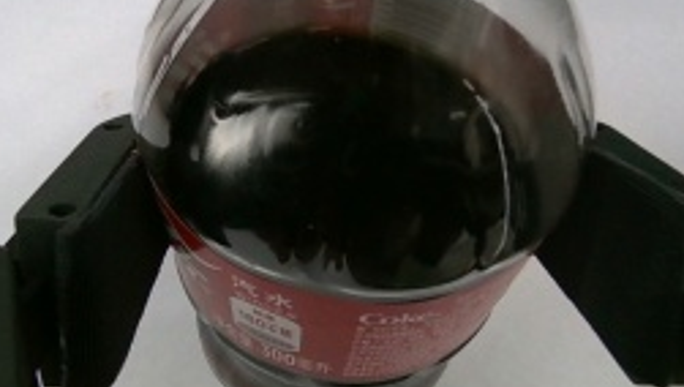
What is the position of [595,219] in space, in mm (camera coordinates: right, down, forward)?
(39, 4, 95)

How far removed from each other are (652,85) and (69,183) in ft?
0.893

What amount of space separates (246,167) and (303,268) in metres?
0.015

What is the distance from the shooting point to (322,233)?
0.242 ft

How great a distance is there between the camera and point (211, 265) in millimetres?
84

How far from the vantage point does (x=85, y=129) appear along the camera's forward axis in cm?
23.9

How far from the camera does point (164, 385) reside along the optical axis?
0.629 ft

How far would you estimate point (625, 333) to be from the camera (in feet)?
0.299

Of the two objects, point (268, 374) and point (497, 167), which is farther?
point (268, 374)

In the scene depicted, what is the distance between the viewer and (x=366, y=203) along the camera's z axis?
0.072 metres

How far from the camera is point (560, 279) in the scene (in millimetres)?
106

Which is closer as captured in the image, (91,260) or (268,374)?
(91,260)

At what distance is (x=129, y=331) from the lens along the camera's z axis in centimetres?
8.8

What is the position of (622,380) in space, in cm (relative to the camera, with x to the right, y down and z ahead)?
(9.2, 6.1, 20.6)

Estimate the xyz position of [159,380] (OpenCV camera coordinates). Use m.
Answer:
(-0.059, 0.060, 0.192)

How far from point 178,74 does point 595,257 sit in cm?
6.9

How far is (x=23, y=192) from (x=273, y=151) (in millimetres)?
190

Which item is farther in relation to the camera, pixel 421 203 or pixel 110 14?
pixel 110 14

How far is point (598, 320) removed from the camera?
9.7 centimetres

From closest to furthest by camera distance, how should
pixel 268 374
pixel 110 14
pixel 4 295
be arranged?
pixel 4 295 < pixel 268 374 < pixel 110 14

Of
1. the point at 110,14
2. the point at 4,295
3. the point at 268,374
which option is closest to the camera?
the point at 4,295

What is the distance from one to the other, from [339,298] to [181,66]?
0.122 ft

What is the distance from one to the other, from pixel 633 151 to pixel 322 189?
2.05 inches
